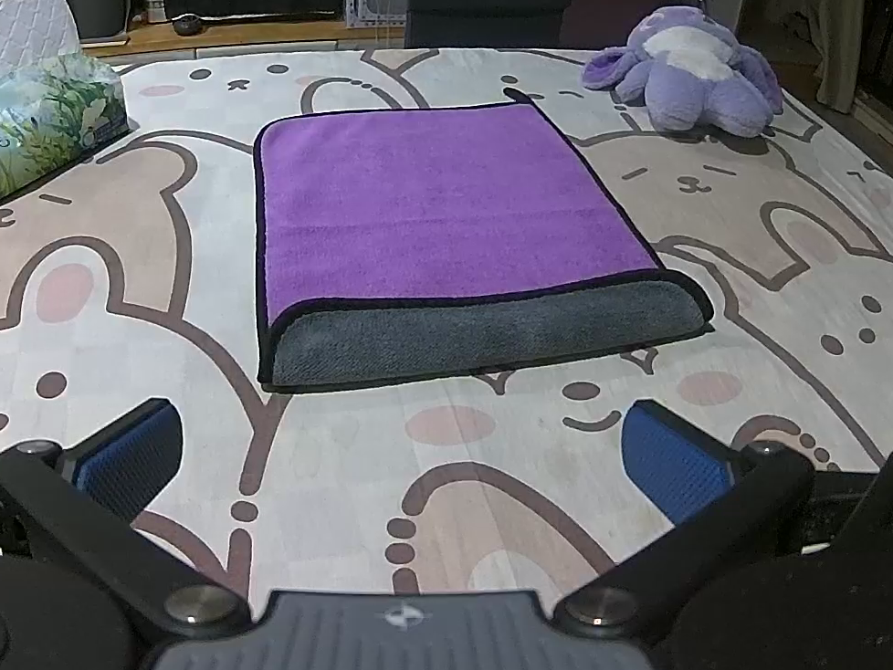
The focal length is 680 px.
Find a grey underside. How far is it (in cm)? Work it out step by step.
Location: (365, 345)
Edges: (484, 303), (489, 367)
Apparent span = √((489 - 484)² + (367 - 303)²) = 64 px
Physical span ≈ 3.8 cm
Depth = focal length × physical span / apparent span = 680 × 3.8 / 64 = 40.4 cm
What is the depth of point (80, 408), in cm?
35.9
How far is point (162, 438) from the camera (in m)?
0.132
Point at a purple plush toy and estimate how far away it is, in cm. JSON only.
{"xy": [685, 65], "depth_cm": 66.6}
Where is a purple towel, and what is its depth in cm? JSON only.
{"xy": [381, 209], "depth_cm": 52.2}
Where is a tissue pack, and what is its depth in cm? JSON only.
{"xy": [50, 110], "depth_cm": 51.7}
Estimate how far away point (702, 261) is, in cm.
50.1
